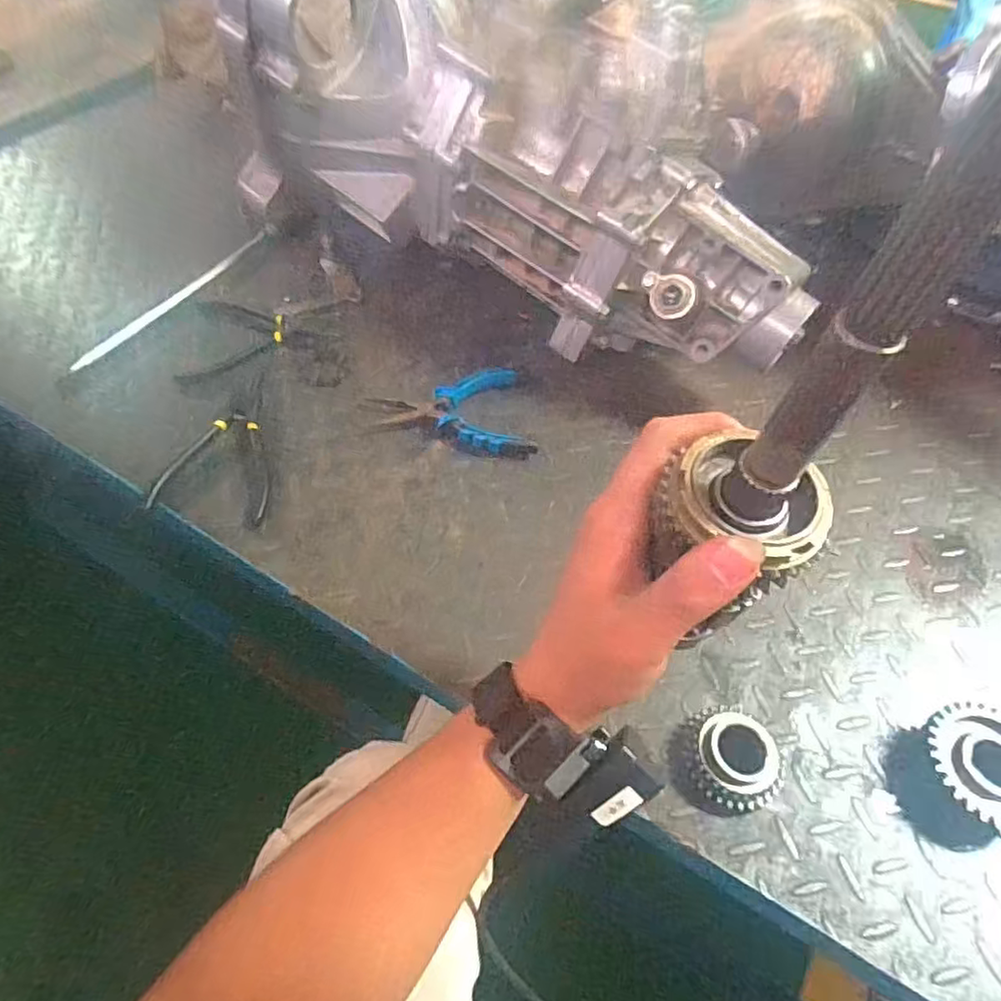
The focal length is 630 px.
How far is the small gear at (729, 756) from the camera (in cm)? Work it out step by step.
Edges: (735, 711), (735, 816)
Physical size across the view ≈ 6.9 cm
Size in pixels = 816 − 711 = 105 px
Depth = focal length × physical size ÷ size in pixels = 630 × 6.9 ÷ 105 = 41.4 cm
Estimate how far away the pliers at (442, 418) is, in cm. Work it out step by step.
Edges: (375, 408), (517, 372)
Physical size across the view ≈ 13.2 cm
Size in pixels = √((517 − 375)² + (408 − 372)²) = 146 px
Depth = focal length × physical size ÷ size in pixels = 630 × 13.2 ÷ 146 = 57.0 cm
